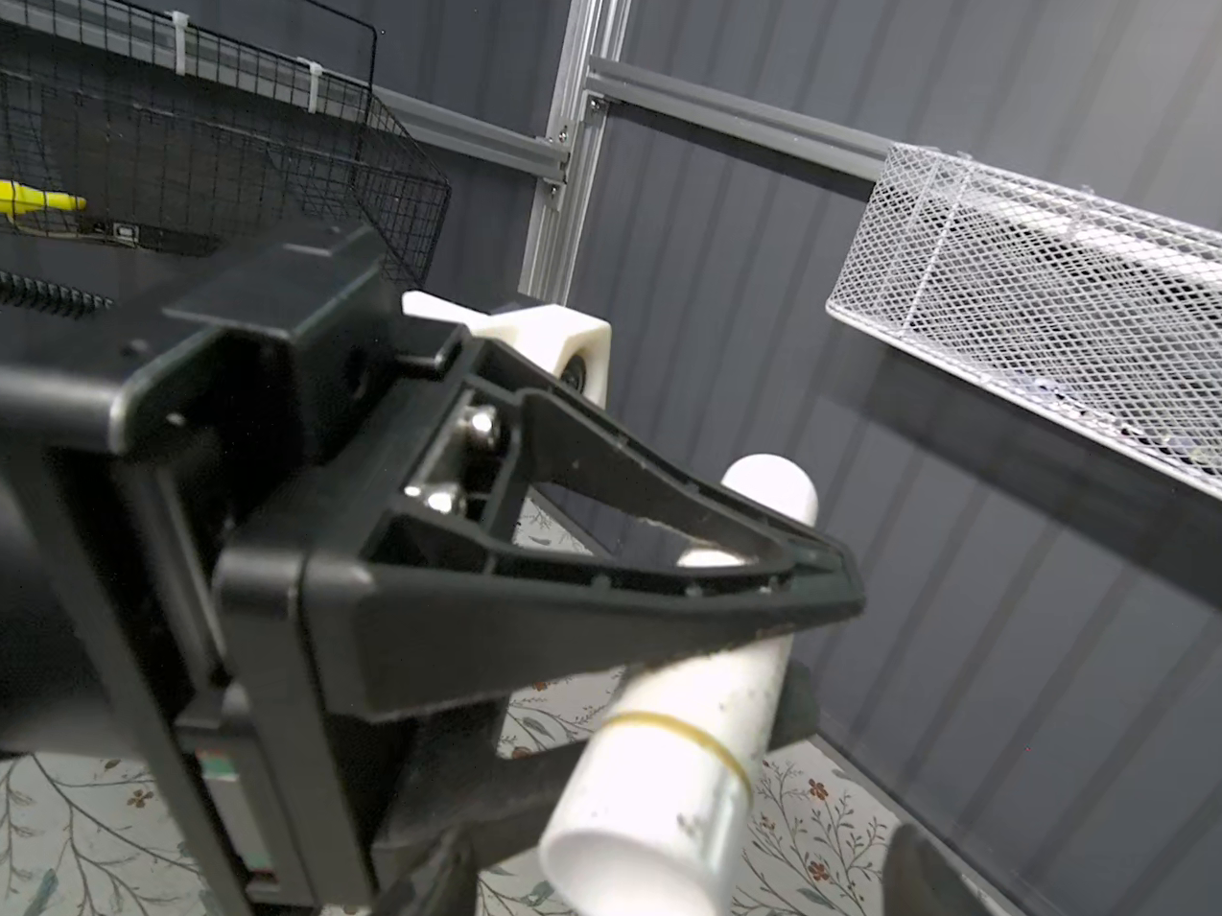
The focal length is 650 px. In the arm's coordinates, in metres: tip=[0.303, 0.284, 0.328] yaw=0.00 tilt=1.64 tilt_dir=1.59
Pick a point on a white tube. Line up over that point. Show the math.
White tube: at (649, 823)
Going straight down, the gripper lands at: (676, 860)
Gap right in the picture: about -0.009 m
Gap up in the picture: about -0.011 m (measured parallel to the ground, though from here the point appears above the landing spot)
Picture right, in the arm's axes = (cos(yaw), sin(yaw)) = (cos(0.00), sin(0.00)) = (1.000, 0.000)
Picture up, in the arm's axes = (-sin(yaw), cos(yaw)) = (0.000, 1.000)
Move = gap right * picture right + gap up * picture up = -0.009 * (1.000, 0.000) + (-0.011) * (0.000, 1.000) = (-0.009, -0.011) m
Goal = tip + move = (0.303, 0.284) + (-0.009, -0.011) = (0.294, 0.273) m
Distance to move = sqrt((-0.009)^2 + (-0.011)^2) = 0.014 m
Lined up before moving (within 0.02 m)? 0.014 < 0.02, so yes
